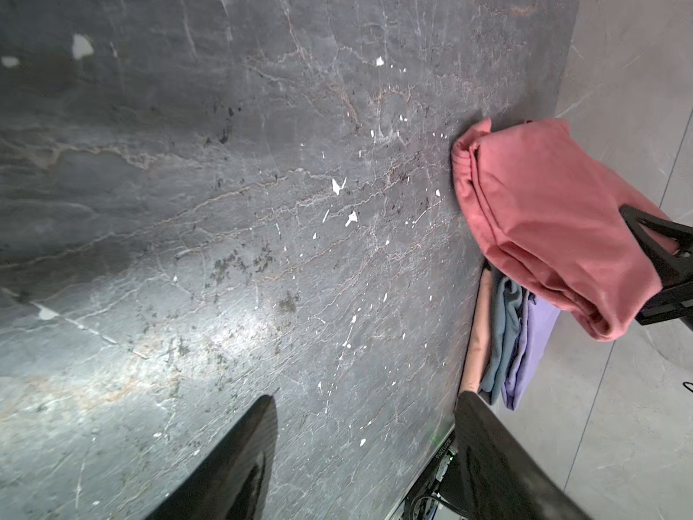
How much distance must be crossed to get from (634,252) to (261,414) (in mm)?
302

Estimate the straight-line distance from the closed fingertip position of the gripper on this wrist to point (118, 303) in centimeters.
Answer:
9.7

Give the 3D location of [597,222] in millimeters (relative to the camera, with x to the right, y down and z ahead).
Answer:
(225, -31, 242)

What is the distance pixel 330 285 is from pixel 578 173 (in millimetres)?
270

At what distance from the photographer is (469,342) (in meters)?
0.426

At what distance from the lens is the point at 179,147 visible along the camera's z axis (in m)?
0.113

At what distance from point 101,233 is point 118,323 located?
0.105 feet

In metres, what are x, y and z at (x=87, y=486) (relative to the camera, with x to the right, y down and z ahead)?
(-0.099, 0.081, 0.122)

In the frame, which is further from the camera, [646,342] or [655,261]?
[646,342]

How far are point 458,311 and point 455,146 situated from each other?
0.637 feet

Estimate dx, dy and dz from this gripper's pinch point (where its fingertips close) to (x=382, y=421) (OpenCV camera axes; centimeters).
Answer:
(2.9, 9.8, 18.9)

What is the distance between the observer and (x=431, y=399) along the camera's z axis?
36.6 centimetres

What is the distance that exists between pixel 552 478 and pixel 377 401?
0.698m

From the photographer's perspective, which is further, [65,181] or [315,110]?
[315,110]

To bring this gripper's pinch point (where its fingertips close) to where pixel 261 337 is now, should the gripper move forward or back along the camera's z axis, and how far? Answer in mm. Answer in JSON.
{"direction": "forward", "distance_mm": 65}

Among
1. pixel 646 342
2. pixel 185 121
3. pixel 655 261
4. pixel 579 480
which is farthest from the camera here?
pixel 579 480

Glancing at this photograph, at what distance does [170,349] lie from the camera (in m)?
0.130

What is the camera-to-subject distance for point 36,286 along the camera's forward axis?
0.098 metres

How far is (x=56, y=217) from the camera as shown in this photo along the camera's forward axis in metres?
0.097

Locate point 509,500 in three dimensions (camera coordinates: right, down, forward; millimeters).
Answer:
(35, 48, 61)

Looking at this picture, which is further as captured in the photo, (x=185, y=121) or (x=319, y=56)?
(x=319, y=56)

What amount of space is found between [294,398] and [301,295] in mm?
66

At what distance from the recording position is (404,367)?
29.0cm

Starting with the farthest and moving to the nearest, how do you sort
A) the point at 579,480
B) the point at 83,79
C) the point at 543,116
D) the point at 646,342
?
the point at 579,480 → the point at 646,342 → the point at 543,116 → the point at 83,79

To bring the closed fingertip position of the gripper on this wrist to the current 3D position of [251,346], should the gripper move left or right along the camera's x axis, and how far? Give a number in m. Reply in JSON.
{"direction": "left", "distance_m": 0.056}

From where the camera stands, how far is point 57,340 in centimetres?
10.5

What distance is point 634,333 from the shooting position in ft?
1.635
